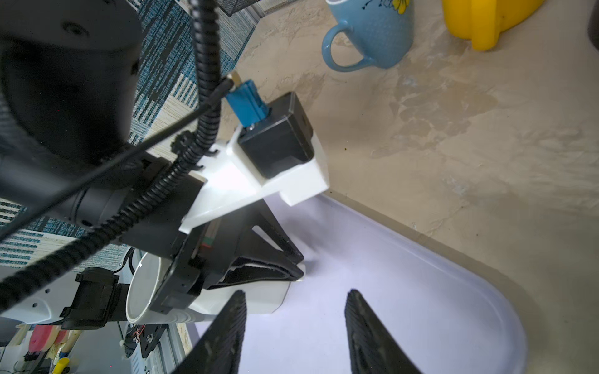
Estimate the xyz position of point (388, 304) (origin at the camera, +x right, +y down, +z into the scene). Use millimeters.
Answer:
(82, 98, 185)

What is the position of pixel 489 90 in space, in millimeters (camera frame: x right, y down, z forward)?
(183, -83, 199)

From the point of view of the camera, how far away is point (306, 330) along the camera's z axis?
8.71 inches

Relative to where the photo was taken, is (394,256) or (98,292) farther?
(98,292)

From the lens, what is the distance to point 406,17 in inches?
9.11

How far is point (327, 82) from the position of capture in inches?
13.89

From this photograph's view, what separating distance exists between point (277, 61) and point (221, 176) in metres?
0.451

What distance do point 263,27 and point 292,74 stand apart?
0.313m

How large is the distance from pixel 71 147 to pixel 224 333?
126mm

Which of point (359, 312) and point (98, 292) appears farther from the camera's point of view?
point (98, 292)

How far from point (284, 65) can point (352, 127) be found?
0.881ft

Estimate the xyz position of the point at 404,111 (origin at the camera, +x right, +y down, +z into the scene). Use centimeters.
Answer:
(12.6, -8.0, 24.5)

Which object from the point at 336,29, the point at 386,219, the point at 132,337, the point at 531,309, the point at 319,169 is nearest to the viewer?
the point at 319,169

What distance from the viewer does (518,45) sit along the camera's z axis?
19.7 cm

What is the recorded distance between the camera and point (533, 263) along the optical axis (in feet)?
0.474

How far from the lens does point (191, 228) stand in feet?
0.444

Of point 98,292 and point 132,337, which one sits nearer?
point 98,292

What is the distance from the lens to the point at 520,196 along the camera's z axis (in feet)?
0.526

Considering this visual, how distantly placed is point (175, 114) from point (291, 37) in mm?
421

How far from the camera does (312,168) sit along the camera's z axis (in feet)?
0.364

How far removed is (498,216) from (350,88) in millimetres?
229

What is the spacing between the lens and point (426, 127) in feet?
0.732

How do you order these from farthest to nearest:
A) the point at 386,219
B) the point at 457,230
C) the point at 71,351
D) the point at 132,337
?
the point at 71,351
the point at 132,337
the point at 386,219
the point at 457,230
